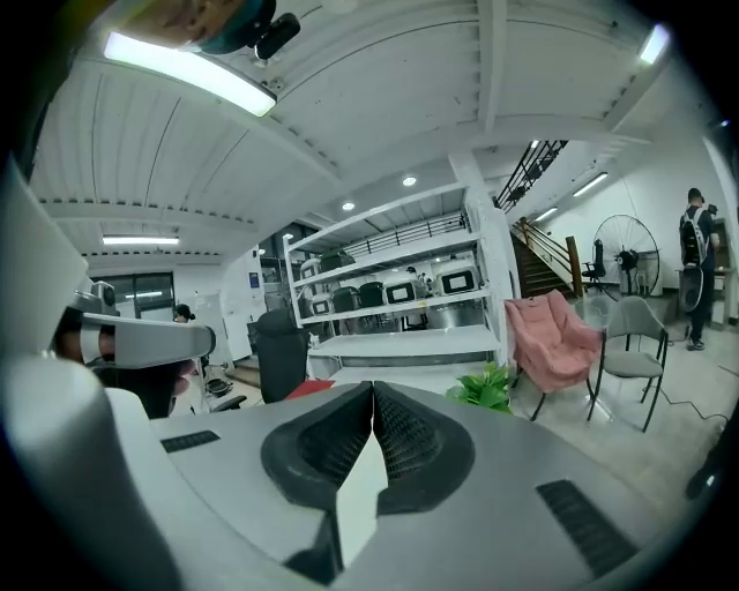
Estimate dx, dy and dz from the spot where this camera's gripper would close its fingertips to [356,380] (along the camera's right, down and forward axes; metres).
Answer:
(-0.192, 1.001, 1.947)

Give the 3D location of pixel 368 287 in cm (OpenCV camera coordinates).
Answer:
(-3.3, -8.5, 176.7)

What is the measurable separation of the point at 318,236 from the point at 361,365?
180.6cm

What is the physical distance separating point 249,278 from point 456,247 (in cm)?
507.3

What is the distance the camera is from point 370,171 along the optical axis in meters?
2.020

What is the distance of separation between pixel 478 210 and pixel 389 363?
1.989m

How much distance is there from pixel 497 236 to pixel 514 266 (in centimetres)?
228.3

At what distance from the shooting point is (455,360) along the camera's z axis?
6.153ft

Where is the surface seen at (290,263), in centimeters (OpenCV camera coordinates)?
(-94.4, -37.7, 188.6)

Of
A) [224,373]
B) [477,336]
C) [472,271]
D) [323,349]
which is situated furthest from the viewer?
[224,373]

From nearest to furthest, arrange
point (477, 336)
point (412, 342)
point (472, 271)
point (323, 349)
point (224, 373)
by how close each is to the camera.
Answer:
point (472, 271), point (477, 336), point (412, 342), point (323, 349), point (224, 373)

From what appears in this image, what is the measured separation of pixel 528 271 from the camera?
11.817 feet

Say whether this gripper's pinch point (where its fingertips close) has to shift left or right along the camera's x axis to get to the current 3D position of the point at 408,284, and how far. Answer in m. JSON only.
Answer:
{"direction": "right", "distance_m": 0.297}

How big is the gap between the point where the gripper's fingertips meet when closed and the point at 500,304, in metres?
1.388

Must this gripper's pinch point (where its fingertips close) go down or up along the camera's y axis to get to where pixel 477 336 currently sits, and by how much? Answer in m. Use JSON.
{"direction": "down", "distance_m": 0.314}

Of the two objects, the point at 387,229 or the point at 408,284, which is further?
the point at 387,229

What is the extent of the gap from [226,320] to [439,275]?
14.947ft

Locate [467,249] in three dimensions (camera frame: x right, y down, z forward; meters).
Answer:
(0.963, -0.472, 1.610)

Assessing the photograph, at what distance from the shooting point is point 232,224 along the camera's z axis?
7.915ft

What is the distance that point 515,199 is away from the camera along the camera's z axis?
14.955 feet

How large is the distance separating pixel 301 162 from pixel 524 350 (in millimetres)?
3037

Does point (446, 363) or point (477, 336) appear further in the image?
point (446, 363)

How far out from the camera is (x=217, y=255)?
3359 mm

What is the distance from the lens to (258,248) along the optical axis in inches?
183.48

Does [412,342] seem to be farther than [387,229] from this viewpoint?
No

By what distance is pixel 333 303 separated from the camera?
74.19 inches

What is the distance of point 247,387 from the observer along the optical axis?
8.053 ft
